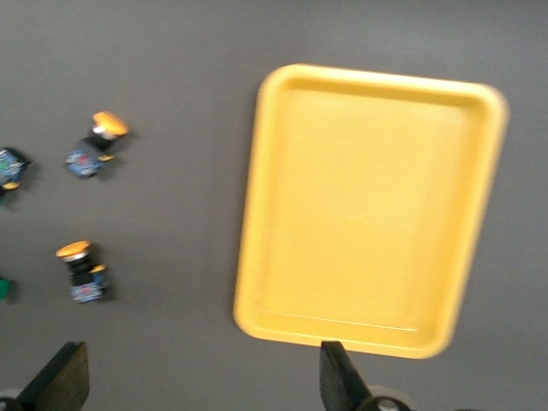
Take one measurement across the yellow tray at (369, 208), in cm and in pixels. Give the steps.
Actual span ≈ 33.4 cm
Opposite edges: (353, 350), (386, 74)
Span in the image = √((386 - 353)² + (350 - 74)²) = 278 px
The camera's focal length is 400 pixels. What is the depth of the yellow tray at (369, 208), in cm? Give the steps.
Distance from the camera = focal length · actual span / span in the image = 400 · 33.4 / 278 = 48.1 cm
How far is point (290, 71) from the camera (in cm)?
43.5
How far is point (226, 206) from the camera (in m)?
0.51
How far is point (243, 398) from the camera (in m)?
0.56
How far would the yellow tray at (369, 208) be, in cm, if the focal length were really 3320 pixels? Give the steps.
Distance from the camera = focal length · actual span / span in the image = 3320 · 33.4 / 278 = 398.9 cm
